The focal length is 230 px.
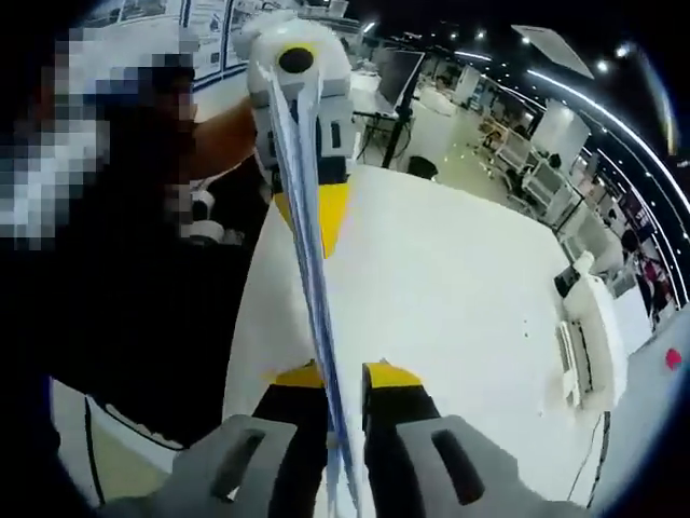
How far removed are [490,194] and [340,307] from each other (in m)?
3.04

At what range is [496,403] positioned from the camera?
28.9cm

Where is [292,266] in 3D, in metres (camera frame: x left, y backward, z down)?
(0.091, -0.382, 0.007)

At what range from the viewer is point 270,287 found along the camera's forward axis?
35.0 centimetres

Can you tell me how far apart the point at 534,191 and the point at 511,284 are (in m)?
2.68

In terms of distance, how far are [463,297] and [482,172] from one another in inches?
138.04

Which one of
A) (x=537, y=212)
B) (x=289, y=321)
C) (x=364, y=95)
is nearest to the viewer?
(x=289, y=321)

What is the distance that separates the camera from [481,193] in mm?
2441

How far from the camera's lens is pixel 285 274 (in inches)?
14.55

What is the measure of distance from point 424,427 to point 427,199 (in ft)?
2.04

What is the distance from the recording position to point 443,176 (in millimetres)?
2447

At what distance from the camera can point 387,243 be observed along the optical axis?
1.502 feet

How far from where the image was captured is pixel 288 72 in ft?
0.37

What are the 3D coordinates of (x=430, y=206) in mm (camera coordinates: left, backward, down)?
(-231, -576, -151)

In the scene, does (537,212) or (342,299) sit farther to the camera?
(537,212)

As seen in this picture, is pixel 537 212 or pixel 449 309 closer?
pixel 449 309

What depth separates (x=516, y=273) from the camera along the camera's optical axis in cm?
50.3
